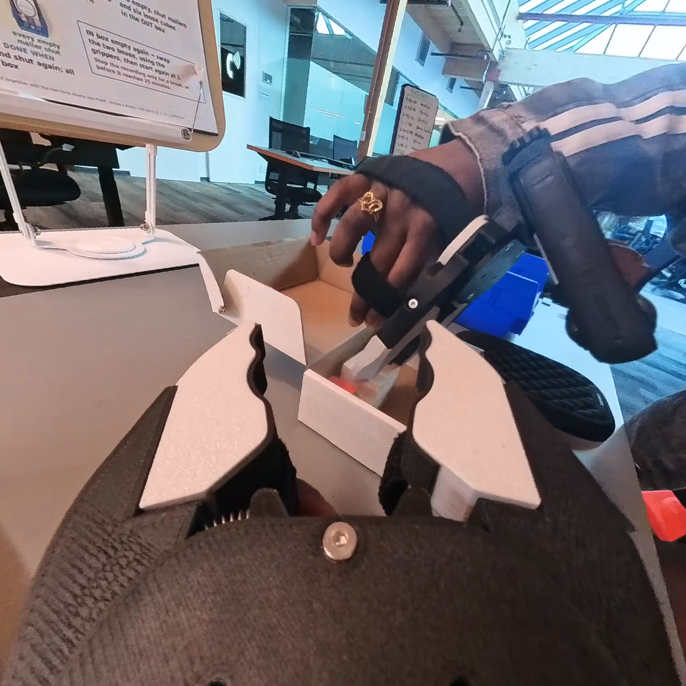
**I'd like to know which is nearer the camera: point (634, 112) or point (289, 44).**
Closer: point (634, 112)

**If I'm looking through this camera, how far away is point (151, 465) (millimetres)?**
Point (151, 465) sits about 66 mm away.

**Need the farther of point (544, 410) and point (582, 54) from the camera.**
It would be point (582, 54).

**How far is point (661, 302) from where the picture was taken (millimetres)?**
I'd say 4152 mm.

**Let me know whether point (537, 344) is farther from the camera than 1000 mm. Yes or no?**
no

